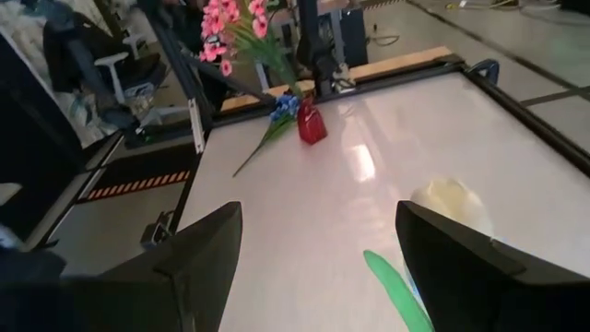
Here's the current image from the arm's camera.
> Report the longest visible dimension of the red vase. Don't use digits.
ten centimetres
> open gripper how much for the red vase? Don't use digits.
six centimetres
> Need the farther of the red vase and the pink bloom @ (259, 24) from the camera.
the red vase
